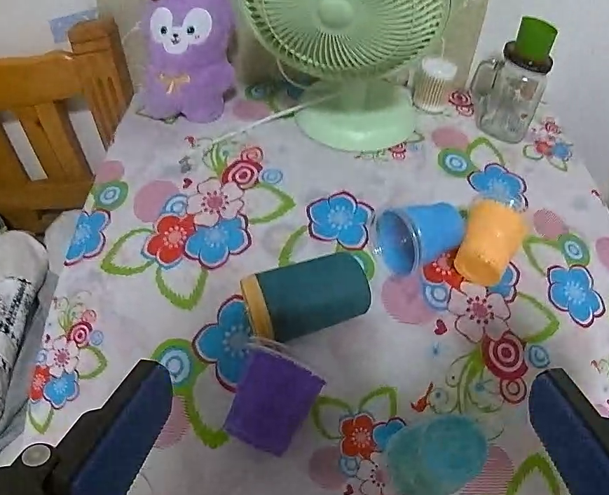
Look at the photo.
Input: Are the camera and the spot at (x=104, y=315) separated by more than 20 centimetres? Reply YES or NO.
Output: YES
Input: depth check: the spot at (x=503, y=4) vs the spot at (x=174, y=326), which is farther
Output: the spot at (x=503, y=4)
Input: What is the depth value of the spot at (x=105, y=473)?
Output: 7.6 centimetres
